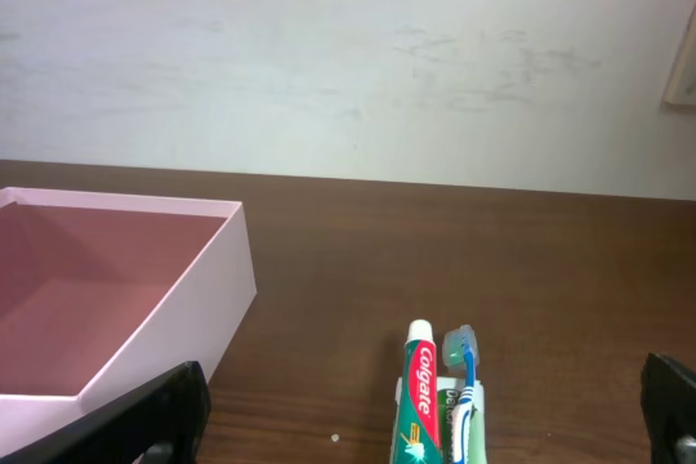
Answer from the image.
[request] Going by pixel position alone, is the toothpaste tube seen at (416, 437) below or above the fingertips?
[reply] below
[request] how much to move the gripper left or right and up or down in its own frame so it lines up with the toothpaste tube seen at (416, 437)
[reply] right by 0.2 in, down by 4.6 in
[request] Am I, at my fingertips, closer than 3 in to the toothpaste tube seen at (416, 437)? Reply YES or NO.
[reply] NO
